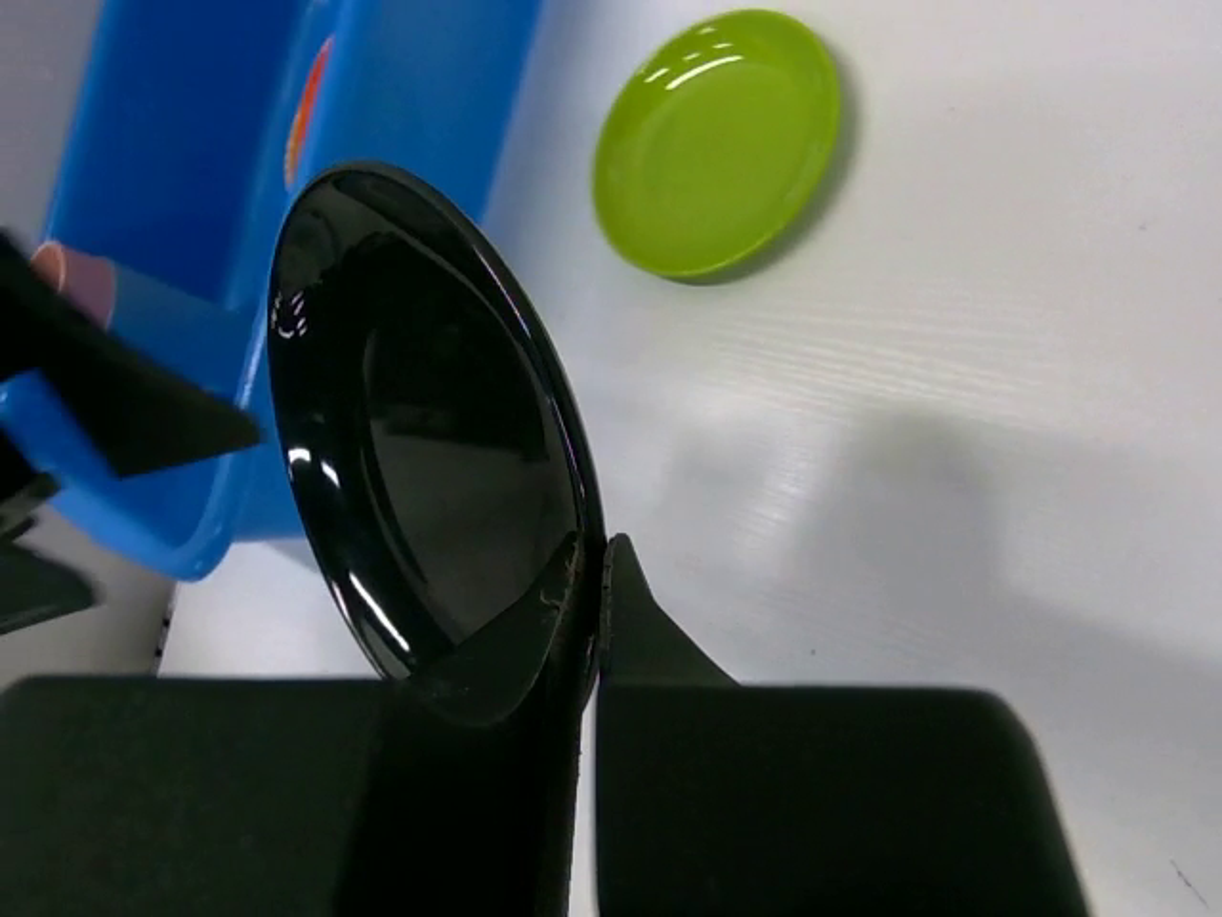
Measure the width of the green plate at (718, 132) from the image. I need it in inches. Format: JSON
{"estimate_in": 5.9}
